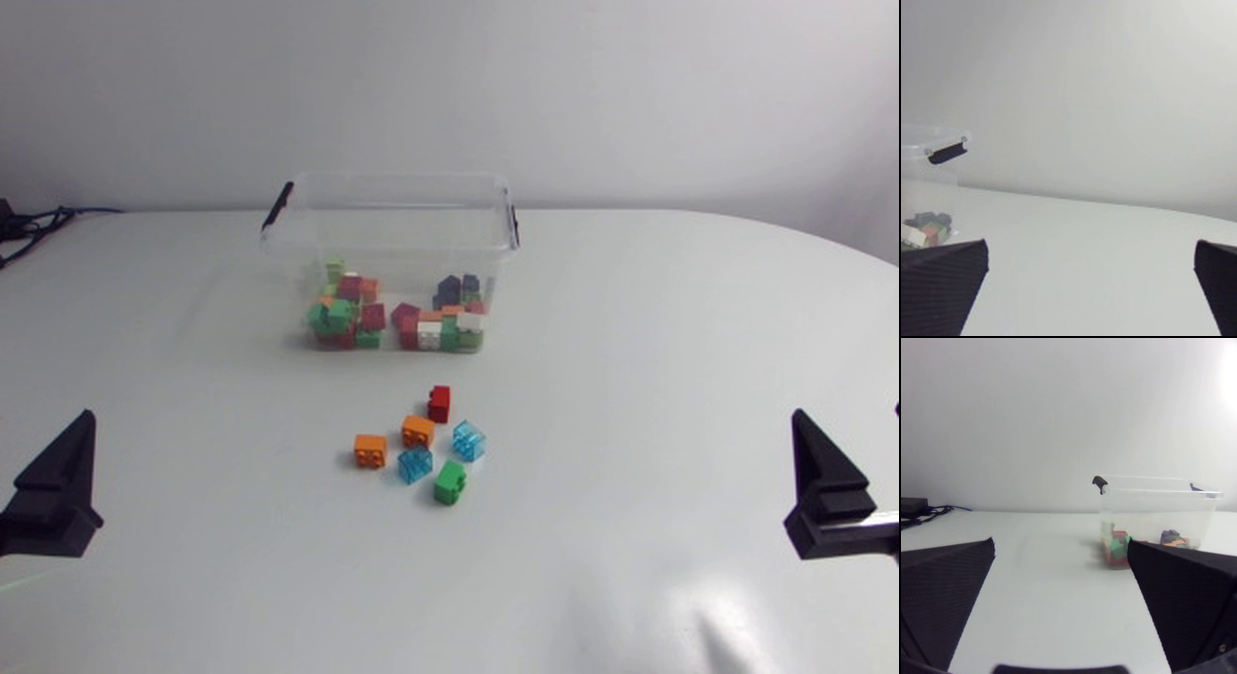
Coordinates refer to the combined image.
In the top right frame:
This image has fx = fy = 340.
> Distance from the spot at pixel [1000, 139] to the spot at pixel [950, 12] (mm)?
355
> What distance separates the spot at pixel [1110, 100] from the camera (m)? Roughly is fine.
0.77
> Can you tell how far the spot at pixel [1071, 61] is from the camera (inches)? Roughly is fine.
30
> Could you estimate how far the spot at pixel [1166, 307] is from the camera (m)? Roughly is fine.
0.40
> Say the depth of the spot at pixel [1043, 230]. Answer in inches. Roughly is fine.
24
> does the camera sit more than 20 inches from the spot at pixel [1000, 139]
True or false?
true
